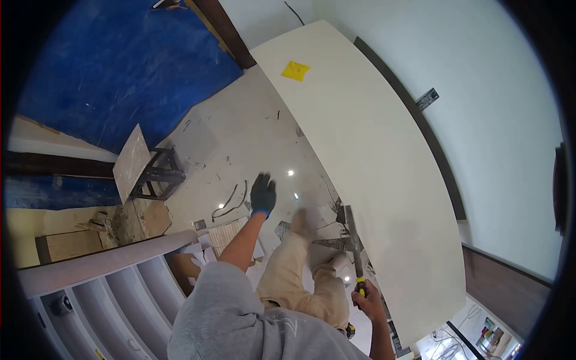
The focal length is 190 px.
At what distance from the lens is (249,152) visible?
1241 mm

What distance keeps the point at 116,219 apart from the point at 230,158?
181.1cm

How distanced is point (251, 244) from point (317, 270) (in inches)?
28.04

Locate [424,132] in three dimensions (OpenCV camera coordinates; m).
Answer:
(0.639, -0.261, 0.650)

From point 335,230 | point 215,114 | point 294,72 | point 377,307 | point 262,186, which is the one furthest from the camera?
point 215,114

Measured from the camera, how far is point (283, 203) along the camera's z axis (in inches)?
48.67

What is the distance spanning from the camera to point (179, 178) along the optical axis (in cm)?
129.5

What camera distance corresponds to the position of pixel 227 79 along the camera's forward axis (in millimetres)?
1227

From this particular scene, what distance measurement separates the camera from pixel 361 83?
0.66 m

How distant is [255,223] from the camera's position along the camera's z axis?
53.0cm

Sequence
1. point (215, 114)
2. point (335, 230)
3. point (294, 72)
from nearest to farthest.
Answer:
point (294, 72) → point (335, 230) → point (215, 114)

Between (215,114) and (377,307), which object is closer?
(377,307)

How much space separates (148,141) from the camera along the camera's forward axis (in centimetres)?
124.5

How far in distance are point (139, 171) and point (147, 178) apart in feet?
0.32

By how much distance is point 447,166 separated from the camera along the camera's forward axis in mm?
655

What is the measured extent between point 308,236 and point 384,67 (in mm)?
1063

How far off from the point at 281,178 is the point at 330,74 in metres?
0.74

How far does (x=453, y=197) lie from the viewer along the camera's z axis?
0.61m

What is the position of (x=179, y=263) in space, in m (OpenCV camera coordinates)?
(-0.766, 0.528, 1.064)

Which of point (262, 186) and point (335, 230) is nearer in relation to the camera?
point (262, 186)

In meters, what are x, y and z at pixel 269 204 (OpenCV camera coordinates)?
(-0.058, 0.051, 0.603)

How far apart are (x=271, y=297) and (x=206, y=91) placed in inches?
56.60

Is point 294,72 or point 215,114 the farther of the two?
point 215,114
